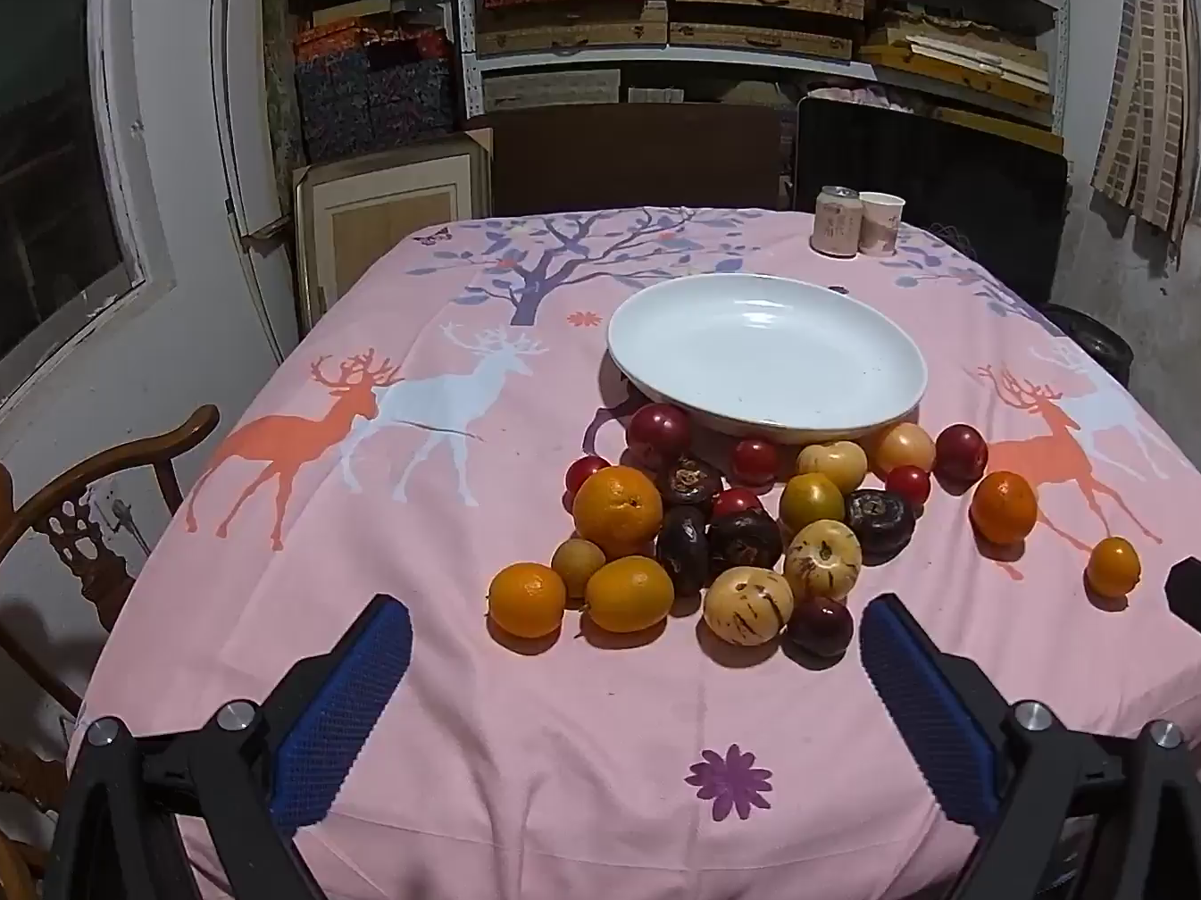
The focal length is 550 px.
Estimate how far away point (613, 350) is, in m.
0.393
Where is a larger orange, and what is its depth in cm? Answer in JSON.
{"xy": [614, 506], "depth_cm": 27.3}
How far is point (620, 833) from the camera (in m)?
0.169
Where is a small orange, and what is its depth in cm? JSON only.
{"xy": [1006, 506], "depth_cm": 26.9}
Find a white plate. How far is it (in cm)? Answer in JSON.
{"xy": [793, 361], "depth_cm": 44.0}
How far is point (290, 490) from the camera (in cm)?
31.9
